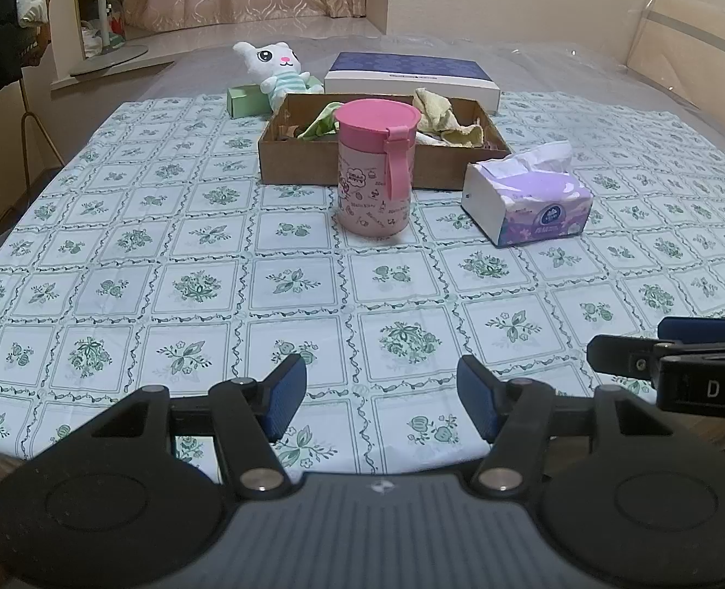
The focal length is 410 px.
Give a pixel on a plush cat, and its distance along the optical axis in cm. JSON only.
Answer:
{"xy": [275, 65], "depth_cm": 65.5}

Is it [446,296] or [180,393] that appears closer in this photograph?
[180,393]

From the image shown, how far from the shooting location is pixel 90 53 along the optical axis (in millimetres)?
1377

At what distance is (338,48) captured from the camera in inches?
44.42

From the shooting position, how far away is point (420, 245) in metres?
0.454

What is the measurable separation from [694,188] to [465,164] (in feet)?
1.780

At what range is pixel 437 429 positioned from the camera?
29.8 cm

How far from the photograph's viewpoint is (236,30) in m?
1.595

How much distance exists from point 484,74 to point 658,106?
75.9 cm

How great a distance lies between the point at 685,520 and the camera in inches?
1.57

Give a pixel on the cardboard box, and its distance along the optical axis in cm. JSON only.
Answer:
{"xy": [305, 166], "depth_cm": 51.4}

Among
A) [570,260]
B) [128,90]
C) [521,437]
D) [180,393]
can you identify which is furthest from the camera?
[128,90]

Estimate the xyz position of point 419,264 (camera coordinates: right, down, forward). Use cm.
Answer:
(6.1, -3.2, 42.9)

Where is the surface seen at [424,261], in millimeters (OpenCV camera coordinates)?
(67, -35, 434)

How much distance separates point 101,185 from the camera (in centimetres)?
52.8

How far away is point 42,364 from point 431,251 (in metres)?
0.436

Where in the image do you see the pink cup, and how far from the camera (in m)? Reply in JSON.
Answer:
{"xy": [375, 169], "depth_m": 0.406}

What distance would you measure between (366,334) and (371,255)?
4.33 inches

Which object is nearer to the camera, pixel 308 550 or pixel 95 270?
pixel 308 550

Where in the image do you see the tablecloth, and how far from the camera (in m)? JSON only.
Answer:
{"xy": [174, 257], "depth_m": 0.421}

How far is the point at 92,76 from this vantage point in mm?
1247
